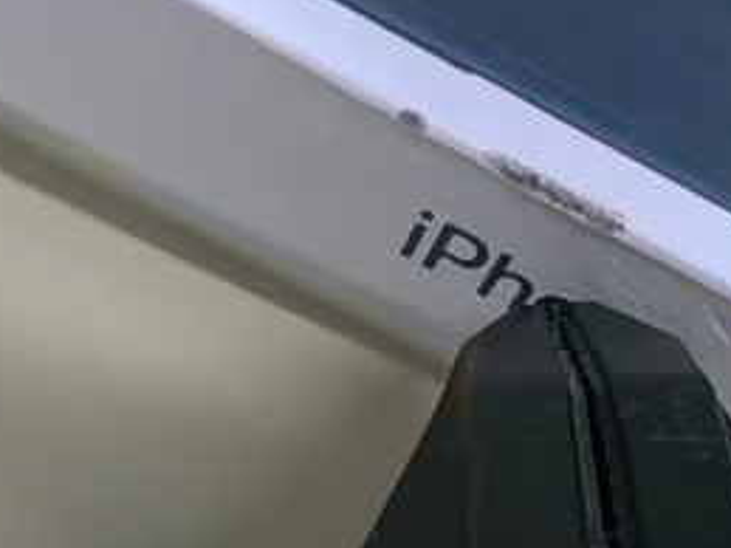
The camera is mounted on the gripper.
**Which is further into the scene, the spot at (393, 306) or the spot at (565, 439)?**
The spot at (393, 306)

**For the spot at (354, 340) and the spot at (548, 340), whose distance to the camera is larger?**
The spot at (354, 340)

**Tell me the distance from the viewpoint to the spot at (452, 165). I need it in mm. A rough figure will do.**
~91 millimeters

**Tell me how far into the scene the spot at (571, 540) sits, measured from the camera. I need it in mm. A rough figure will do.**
~63 millimeters

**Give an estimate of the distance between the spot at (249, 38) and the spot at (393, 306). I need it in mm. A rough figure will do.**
~32 millimeters

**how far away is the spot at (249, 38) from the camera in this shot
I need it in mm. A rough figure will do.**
~91 millimeters

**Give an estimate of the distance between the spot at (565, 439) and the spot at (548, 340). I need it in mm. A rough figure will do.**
~18 millimeters

